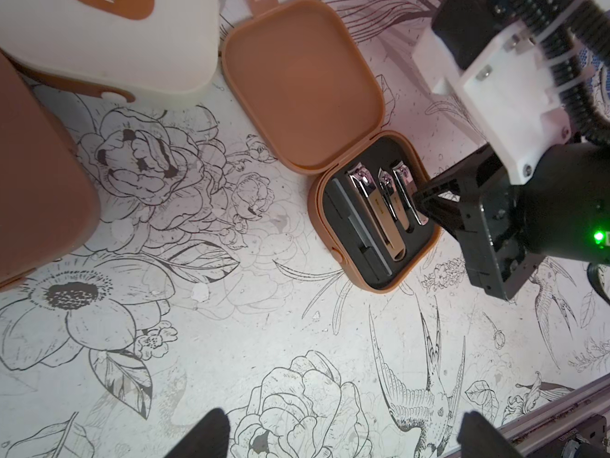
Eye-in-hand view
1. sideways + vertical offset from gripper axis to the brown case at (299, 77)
3.7 cm left / 9.4 cm up
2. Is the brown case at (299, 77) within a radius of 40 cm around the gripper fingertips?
Yep
